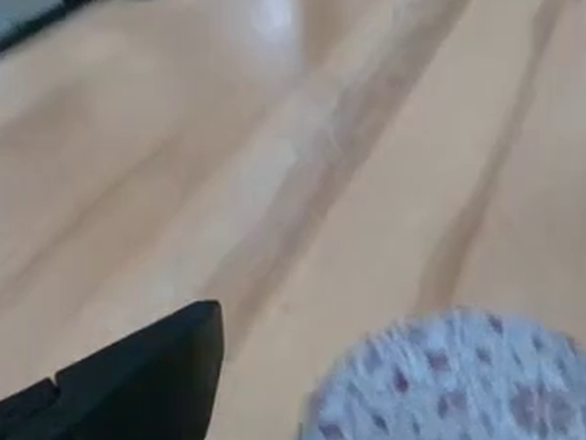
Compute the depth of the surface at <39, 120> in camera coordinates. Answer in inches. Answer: 10.1 in
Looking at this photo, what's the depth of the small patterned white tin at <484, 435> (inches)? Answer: 3.5 in
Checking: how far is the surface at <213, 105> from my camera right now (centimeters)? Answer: 25.7 cm
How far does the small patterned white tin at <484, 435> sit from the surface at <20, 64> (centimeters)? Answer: 27.4 cm
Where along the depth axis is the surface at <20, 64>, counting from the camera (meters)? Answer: 0.294 m
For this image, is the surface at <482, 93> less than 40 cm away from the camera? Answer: Yes
